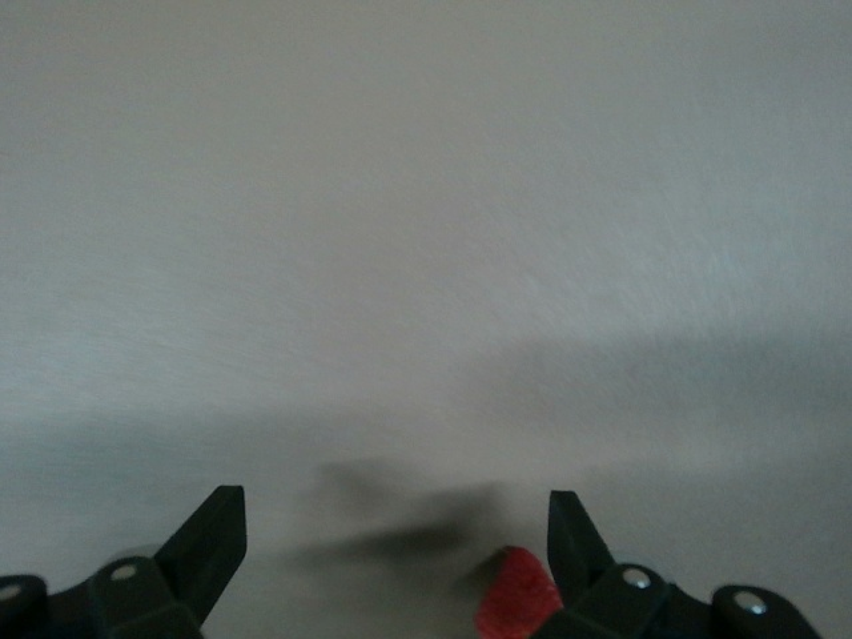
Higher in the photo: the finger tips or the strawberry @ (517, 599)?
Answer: The finger tips
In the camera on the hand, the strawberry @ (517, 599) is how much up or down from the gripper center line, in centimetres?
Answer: Down: 2.8 centimeters
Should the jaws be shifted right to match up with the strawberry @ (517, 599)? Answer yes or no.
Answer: Yes
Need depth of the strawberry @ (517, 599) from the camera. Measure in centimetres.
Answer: 16.8 centimeters
